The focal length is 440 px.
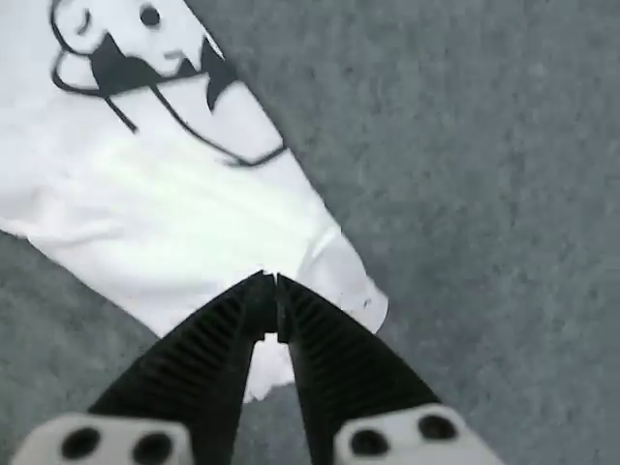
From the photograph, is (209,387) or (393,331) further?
(393,331)

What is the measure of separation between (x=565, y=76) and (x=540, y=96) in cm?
2.1

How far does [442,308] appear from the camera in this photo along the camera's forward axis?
285 millimetres

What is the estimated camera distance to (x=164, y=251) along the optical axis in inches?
8.31

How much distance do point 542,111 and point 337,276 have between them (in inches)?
6.43

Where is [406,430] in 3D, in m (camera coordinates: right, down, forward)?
(0.018, 0.035, 0.076)

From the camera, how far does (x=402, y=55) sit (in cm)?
23.7

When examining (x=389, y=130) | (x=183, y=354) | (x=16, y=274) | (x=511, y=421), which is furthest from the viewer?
(x=511, y=421)

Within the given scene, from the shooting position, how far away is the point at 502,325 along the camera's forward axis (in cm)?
30.3

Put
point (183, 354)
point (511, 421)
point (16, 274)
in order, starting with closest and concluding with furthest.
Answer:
point (183, 354)
point (16, 274)
point (511, 421)

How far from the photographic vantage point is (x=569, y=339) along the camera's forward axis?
0.325 m

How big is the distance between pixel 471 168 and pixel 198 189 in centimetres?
16.1

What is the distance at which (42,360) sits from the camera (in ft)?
0.728

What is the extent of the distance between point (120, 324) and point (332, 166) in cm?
13.9

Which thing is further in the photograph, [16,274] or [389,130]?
[389,130]

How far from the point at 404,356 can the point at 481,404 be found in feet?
0.265

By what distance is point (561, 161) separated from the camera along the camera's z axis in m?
0.284

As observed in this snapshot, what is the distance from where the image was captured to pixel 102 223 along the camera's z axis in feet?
0.677

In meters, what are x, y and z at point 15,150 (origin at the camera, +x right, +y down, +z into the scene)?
(-0.129, -0.034, 0.198)

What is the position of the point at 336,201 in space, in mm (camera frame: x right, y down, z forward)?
(18, -15, 245)

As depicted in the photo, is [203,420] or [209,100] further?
[209,100]

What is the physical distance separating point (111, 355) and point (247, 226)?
0.099 metres

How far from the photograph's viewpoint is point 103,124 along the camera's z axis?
8.06 inches
